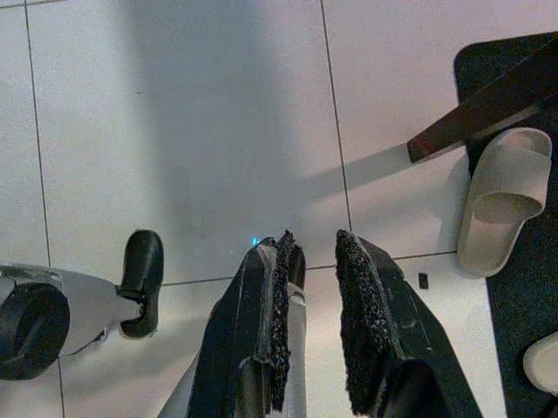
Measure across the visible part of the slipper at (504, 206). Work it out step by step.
Physical size: about 25.5 cm
Edge pixels: (487, 276), (524, 127)
Apparent size = sqrt((524 - 487)^2 + (276 - 127)^2) = 154 px
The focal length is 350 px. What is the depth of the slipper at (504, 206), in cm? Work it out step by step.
Distance = focal length * physical size / apparent size = 350 * 25.5 / 154 = 58.0 cm
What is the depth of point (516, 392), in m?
0.611
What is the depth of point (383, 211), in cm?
63.5
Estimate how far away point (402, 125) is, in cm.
63.5
